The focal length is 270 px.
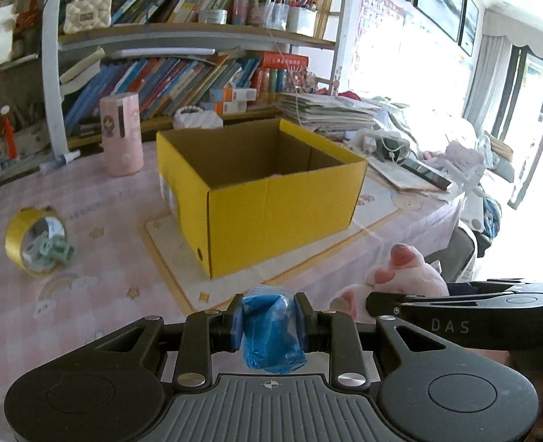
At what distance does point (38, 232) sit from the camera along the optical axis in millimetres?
271

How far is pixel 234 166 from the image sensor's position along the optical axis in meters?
0.50

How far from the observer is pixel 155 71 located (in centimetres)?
65.4

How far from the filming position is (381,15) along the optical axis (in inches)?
48.14

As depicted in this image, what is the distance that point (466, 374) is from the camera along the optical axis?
5.0 centimetres

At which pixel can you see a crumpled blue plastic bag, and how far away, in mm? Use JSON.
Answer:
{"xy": [271, 334], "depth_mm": 112}

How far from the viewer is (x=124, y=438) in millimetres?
35

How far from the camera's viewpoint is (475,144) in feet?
8.26

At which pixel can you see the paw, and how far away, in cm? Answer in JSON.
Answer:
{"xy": [403, 274], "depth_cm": 19.0}

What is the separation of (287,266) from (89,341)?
0.26 m

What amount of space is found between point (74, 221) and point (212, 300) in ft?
0.94

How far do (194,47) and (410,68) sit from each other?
1.67 metres

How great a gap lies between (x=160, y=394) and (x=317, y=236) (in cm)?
35.0

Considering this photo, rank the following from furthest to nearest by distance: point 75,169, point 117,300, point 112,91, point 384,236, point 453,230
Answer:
point 453,230 > point 112,91 > point 75,169 > point 384,236 > point 117,300

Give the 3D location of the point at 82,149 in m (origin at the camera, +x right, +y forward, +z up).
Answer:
(-0.510, 0.595, 0.200)

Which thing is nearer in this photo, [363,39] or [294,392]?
[294,392]

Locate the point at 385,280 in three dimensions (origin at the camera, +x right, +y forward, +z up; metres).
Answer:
(0.089, 0.196, -0.045)

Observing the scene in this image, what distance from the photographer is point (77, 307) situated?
244mm

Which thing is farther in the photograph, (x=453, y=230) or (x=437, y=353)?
(x=453, y=230)
